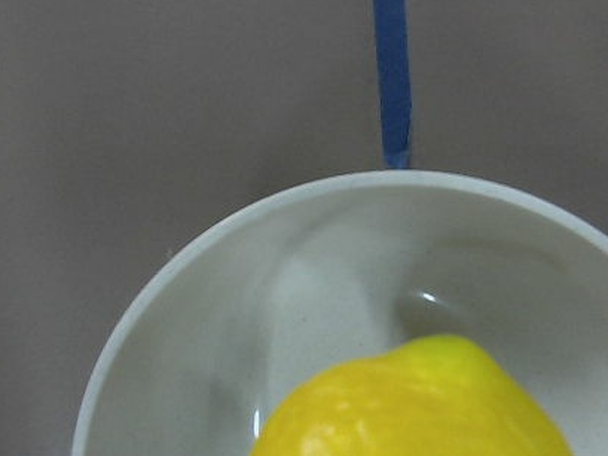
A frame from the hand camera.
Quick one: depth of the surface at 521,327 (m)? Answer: 0.213 m.
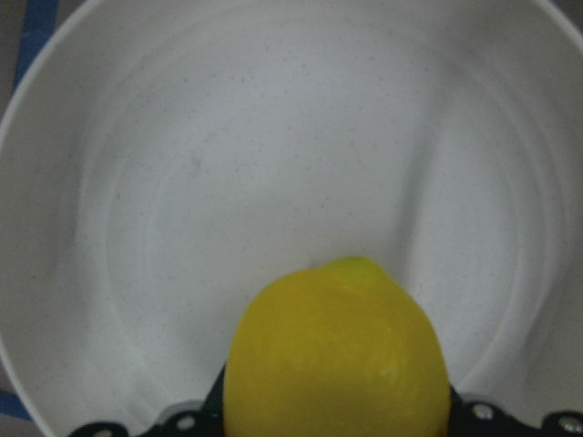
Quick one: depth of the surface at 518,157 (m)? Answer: 0.137 m.
